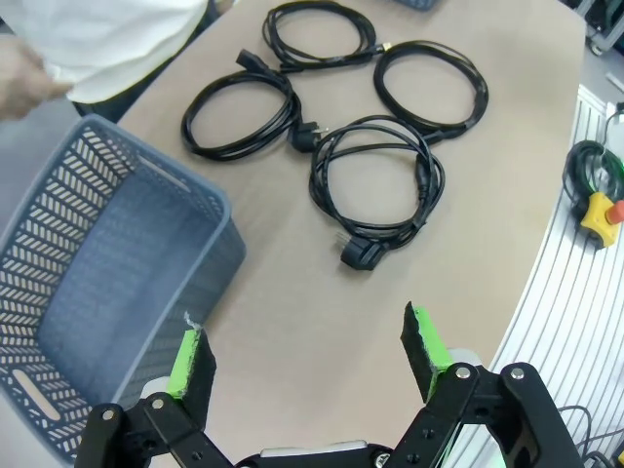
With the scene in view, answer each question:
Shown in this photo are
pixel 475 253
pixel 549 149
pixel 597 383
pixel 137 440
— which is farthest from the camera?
pixel 597 383

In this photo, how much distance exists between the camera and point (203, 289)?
12.58 inches

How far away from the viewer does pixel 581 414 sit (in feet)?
1.490

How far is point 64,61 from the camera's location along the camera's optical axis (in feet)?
1.275

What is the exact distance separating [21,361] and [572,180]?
0.948 meters

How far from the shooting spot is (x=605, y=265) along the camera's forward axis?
52.2 centimetres

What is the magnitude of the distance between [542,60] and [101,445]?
724mm

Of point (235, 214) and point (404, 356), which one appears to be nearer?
point (404, 356)

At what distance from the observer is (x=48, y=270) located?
35.9 centimetres

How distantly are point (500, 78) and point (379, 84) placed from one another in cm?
21.0

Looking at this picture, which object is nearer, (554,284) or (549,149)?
(549,149)

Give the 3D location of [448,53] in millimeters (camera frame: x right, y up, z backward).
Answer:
(215, 294, -478)

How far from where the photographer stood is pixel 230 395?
357mm

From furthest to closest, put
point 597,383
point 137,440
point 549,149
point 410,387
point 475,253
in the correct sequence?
point 597,383, point 549,149, point 475,253, point 410,387, point 137,440

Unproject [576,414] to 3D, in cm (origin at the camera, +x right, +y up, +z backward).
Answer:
(47.8, -31.8, -45.5)

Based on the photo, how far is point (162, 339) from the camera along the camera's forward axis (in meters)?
0.271

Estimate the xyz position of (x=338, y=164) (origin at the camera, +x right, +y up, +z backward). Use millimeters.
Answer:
(32, 92, -427)

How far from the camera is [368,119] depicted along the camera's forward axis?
1.411 feet

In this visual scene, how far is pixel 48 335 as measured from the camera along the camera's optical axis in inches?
14.59

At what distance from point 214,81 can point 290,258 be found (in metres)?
0.272

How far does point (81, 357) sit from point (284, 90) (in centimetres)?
44.1

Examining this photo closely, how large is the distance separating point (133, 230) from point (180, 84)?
231 millimetres

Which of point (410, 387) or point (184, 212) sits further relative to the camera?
point (184, 212)
